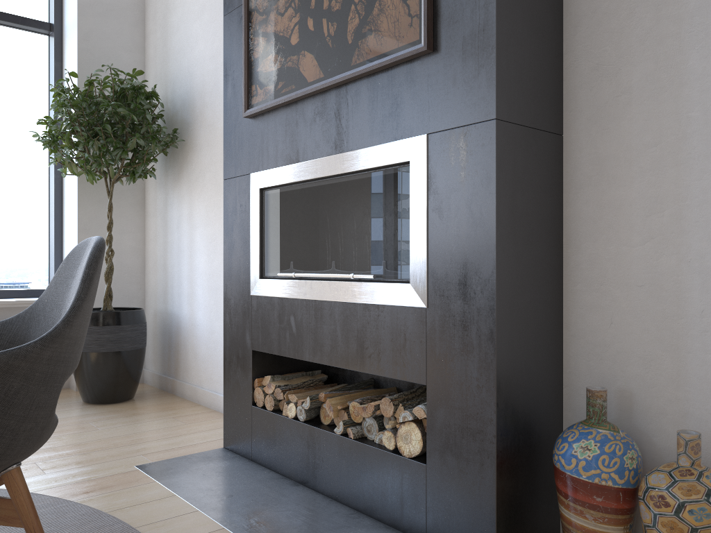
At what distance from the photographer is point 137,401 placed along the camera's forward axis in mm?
3708

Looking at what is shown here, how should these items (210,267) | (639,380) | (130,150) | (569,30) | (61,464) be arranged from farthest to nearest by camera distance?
1. (130,150)
2. (210,267)
3. (61,464)
4. (569,30)
5. (639,380)

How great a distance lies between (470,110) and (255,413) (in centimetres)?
154

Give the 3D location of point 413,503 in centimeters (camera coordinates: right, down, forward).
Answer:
(17, 71, 185)

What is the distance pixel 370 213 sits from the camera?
201 centimetres

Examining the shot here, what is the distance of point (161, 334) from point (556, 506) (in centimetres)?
298

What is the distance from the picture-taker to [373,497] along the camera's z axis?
1.99m

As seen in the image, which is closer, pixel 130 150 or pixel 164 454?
pixel 164 454

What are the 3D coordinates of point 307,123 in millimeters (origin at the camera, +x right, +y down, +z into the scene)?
(-178, -526, 2269)

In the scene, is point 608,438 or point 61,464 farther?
point 61,464

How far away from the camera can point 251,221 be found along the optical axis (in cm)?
257

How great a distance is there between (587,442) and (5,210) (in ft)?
13.2

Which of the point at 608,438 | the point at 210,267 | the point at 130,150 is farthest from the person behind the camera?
the point at 130,150

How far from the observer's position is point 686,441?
4.68 ft

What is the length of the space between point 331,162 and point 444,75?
1.81 feet

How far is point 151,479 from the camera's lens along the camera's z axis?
92.5 inches

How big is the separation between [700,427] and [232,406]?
1830 millimetres

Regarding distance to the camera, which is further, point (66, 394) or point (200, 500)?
point (66, 394)

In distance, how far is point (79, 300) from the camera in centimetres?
135

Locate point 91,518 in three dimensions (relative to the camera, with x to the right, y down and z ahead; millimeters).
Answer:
(-846, 806, 1971)

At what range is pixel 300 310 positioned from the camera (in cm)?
230

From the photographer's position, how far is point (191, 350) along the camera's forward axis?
3.75 meters

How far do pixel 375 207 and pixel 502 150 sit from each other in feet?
1.63
